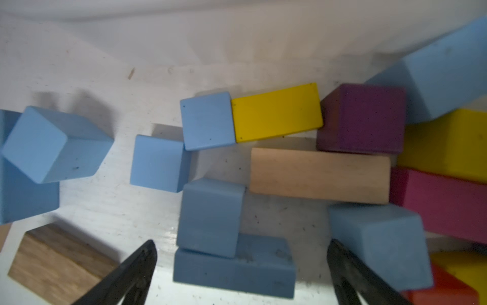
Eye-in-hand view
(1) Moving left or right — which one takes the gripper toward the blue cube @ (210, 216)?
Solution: left
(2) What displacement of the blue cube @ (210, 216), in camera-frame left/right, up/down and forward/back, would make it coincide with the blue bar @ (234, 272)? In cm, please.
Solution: 1.2 centimetres to the right, 2.6 centimetres down, 0.0 centimetres forward
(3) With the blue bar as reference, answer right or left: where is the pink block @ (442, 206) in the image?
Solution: right
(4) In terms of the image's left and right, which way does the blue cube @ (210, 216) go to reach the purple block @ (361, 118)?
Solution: right
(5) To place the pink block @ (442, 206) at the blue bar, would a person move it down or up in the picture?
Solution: down
